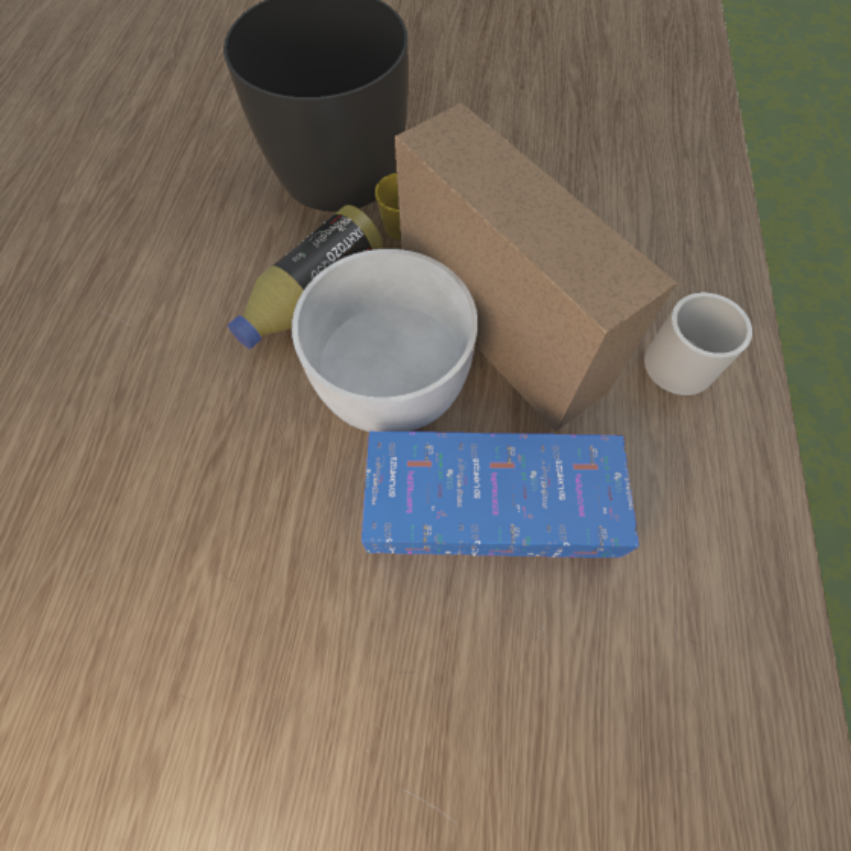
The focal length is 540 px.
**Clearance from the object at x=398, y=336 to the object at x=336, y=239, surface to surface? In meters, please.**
0.011

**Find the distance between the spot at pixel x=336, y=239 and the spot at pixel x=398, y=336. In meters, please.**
0.109

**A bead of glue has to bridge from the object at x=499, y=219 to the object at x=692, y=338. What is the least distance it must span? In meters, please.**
0.045

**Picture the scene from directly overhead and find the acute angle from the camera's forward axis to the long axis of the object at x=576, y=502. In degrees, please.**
88

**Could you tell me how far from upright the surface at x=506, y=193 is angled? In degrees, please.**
90

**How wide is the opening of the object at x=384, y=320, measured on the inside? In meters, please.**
0.147

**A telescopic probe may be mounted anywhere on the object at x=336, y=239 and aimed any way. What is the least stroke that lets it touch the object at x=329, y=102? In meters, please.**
0.031

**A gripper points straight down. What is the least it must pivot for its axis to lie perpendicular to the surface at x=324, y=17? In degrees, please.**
89

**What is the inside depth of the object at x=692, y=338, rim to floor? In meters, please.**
0.063

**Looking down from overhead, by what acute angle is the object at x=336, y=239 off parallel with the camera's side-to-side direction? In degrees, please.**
50

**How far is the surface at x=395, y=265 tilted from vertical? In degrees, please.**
1

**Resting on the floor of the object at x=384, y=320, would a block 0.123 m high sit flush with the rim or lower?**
No.

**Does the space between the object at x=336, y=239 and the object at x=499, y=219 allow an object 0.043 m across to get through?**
No.

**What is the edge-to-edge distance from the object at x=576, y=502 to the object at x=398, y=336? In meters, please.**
0.010

